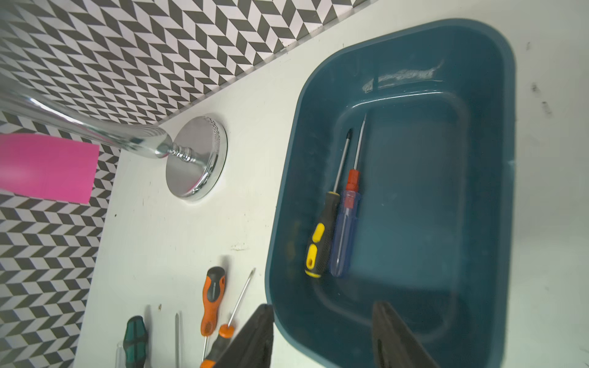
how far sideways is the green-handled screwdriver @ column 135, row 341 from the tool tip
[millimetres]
About 277 mm left, I think.

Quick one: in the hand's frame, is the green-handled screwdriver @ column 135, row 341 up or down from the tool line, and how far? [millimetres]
The gripper's vertical error to the green-handled screwdriver @ column 135, row 341, expressed in its own frame, is 258 mm down.

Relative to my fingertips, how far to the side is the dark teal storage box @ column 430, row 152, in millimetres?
112 mm right, approximately.

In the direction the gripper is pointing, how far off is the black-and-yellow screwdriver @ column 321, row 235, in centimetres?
Still 10.3 cm.

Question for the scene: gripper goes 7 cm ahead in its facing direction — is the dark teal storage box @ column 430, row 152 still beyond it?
Yes.

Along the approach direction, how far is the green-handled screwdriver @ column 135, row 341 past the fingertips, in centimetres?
About 12.8 cm, forward only.

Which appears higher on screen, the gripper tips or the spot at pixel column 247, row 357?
In the picture, the gripper tips appear higher than the spot at pixel column 247, row 357.

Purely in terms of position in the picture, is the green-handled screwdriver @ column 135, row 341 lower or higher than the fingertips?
The green-handled screwdriver @ column 135, row 341 is lower in the picture.

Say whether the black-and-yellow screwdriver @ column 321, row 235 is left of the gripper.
No.

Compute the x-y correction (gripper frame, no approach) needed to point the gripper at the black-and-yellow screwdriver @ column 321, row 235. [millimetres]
The gripper should go 10 mm right and 42 mm down.

